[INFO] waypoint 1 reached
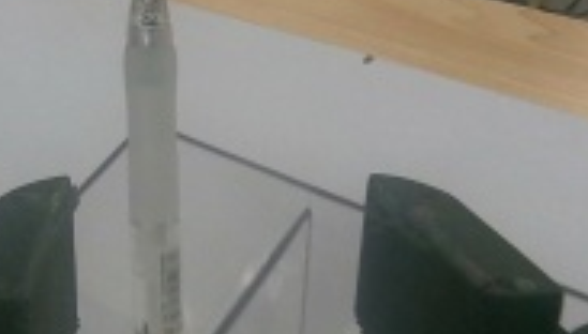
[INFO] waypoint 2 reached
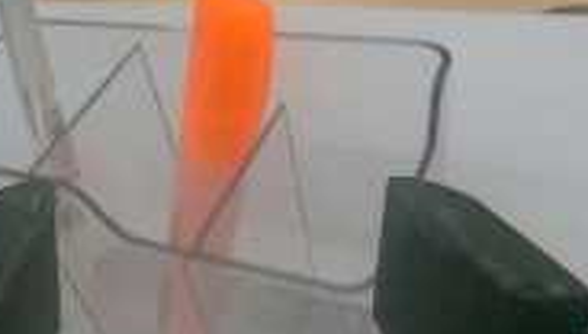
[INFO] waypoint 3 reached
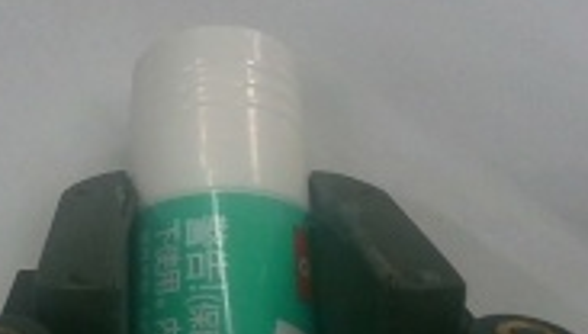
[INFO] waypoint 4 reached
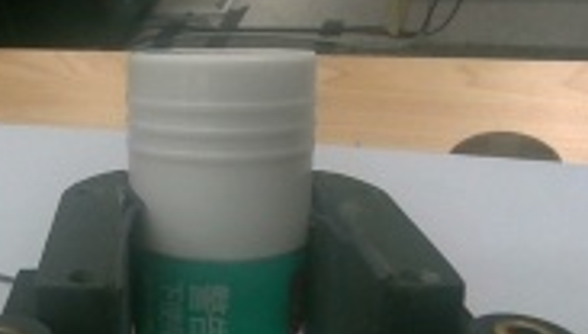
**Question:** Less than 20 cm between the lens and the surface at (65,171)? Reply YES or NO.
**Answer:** NO

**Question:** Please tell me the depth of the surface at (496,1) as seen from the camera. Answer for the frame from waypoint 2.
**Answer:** about 40 cm

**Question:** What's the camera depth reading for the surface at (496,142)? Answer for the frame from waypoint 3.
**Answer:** about 12 cm

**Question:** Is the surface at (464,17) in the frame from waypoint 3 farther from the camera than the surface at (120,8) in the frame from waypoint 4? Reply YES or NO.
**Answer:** NO

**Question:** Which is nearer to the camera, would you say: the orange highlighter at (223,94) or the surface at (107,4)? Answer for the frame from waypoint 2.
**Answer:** the orange highlighter at (223,94)

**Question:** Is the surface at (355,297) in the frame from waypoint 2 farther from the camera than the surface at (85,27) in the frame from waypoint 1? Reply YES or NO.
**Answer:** NO

